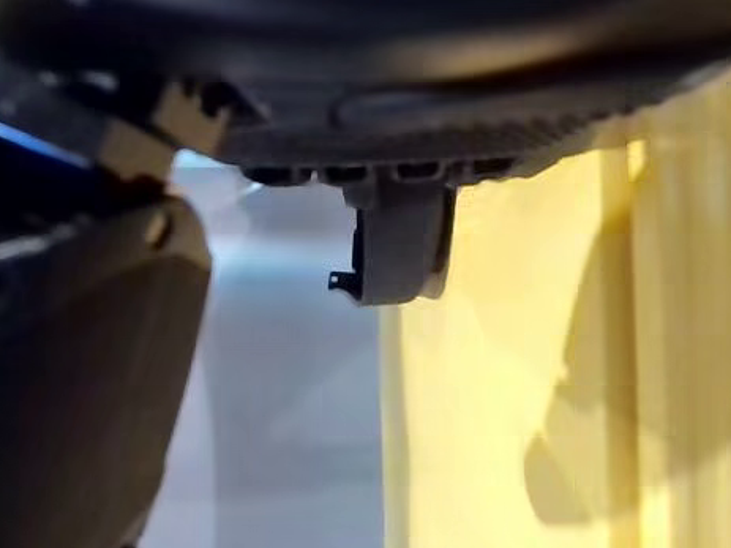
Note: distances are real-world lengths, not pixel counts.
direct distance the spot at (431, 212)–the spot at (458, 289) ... 92 millimeters.
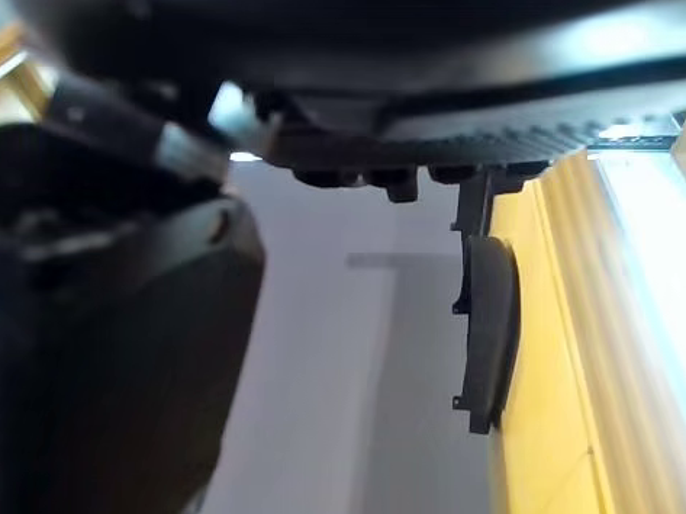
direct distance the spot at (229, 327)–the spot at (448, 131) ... 45 millimeters.
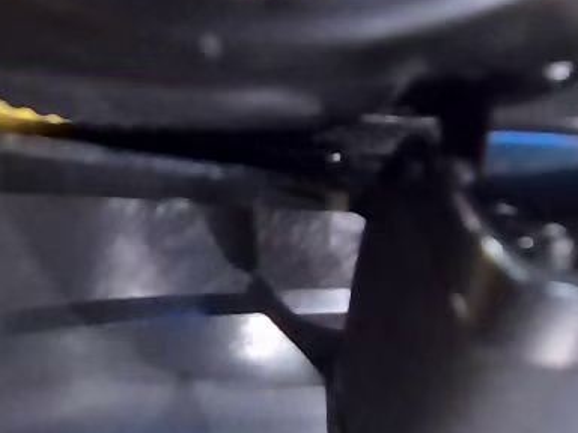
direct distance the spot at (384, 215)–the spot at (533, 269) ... 24 millimeters.
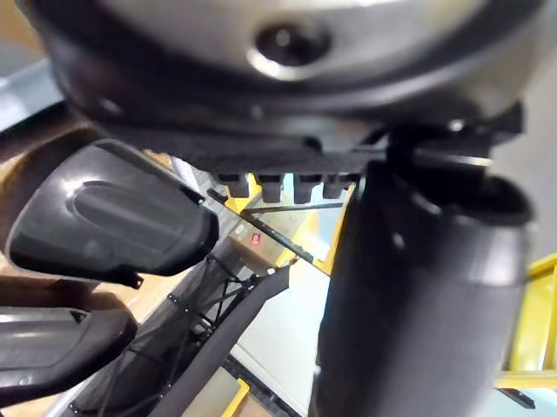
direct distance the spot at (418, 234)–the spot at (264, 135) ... 34 millimeters.
